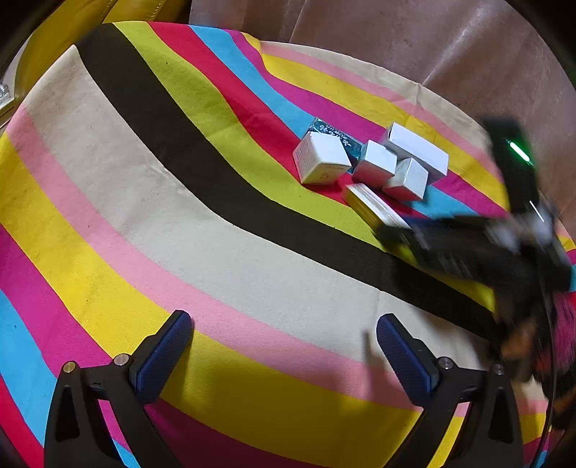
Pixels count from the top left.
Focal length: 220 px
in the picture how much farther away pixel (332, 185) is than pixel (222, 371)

12.5 cm.

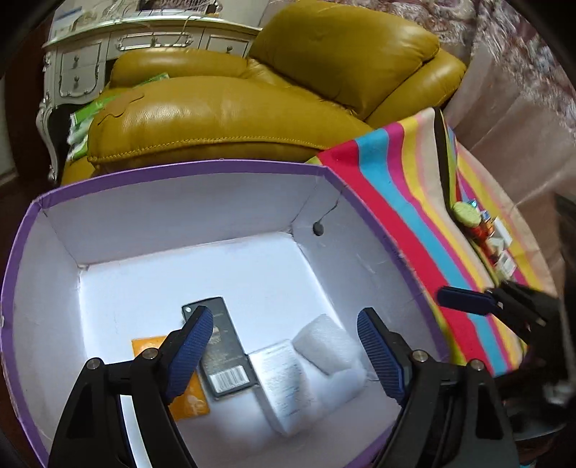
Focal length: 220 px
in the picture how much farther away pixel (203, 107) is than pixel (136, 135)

3.6 cm.

